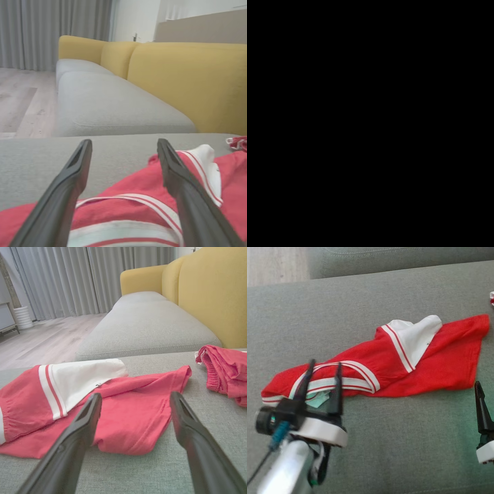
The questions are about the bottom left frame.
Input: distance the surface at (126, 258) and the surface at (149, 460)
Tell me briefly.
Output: Looks like 3.77 m.
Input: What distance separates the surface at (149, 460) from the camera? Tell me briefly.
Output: Close to 0.17 m.
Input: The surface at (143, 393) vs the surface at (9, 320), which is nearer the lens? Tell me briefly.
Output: Closer: the surface at (143, 393)
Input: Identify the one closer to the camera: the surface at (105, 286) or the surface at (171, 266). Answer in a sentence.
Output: The closer one is the surface at (171, 266).
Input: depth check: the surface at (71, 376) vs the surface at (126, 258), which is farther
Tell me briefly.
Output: The surface at (126, 258).
